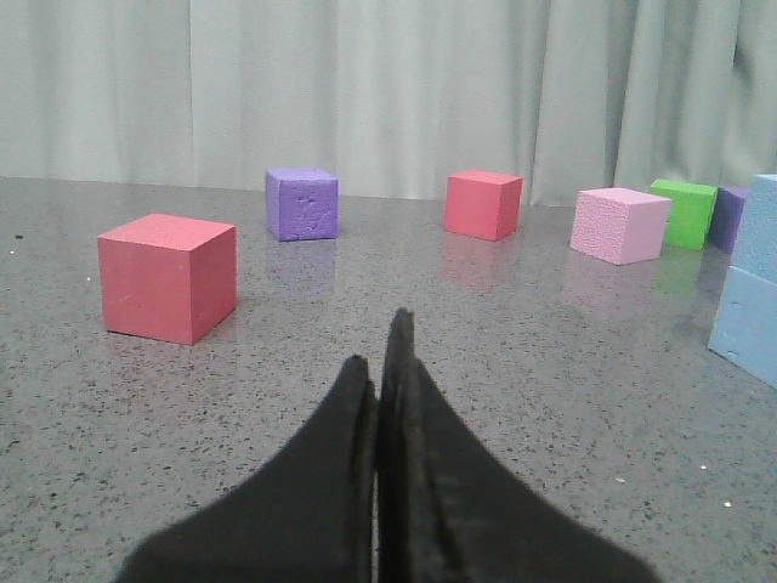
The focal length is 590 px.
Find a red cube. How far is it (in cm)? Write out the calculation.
Location: (165, 277)
Edges: (100, 279), (237, 279)
Size in the image = 237 − 100 = 137 px
Physical size ≈ 8.3 cm
Depth = focal length × physical size ÷ size in the image = 590 × 8.3 ÷ 137 = 35.7 cm
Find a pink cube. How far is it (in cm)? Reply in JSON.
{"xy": [619, 224], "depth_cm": 56.0}
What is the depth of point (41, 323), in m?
0.380
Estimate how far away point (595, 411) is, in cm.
32.1
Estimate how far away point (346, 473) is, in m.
0.069
